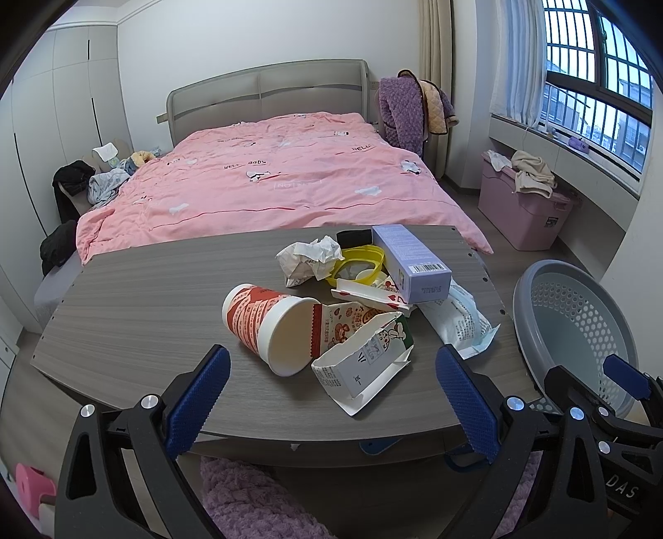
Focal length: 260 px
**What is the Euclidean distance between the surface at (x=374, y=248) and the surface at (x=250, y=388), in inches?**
8.4 inches.

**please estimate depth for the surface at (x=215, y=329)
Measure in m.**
0.263 meters.

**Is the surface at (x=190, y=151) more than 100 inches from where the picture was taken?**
No.

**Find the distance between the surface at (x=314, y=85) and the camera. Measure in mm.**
1690 millimeters.

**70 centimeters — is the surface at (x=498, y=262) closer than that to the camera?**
No.

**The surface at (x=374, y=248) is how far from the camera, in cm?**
30.9 centimeters.

